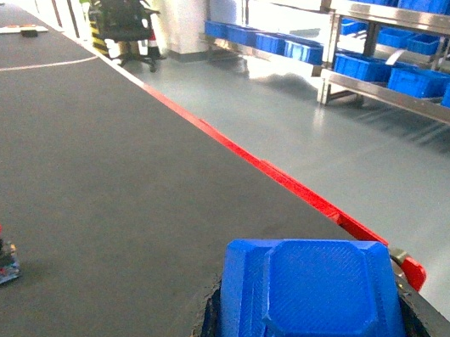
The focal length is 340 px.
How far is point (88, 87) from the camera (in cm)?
105.2
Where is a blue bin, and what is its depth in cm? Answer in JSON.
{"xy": [310, 335], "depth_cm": 6.9}
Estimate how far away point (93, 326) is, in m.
0.389
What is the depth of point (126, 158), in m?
0.718
